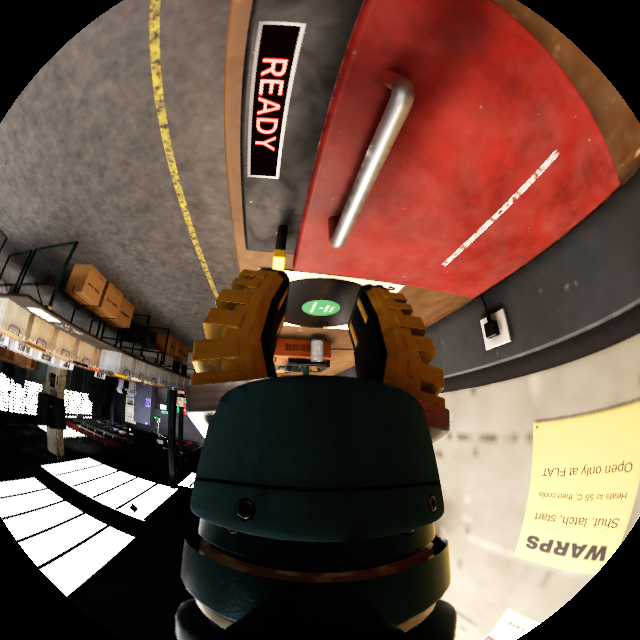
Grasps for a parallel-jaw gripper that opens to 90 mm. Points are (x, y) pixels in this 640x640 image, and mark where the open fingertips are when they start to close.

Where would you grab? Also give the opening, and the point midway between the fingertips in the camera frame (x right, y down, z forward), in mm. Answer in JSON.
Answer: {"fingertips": [[324, 152], [396, 162]], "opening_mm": 52, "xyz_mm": [29, -114, 128]}

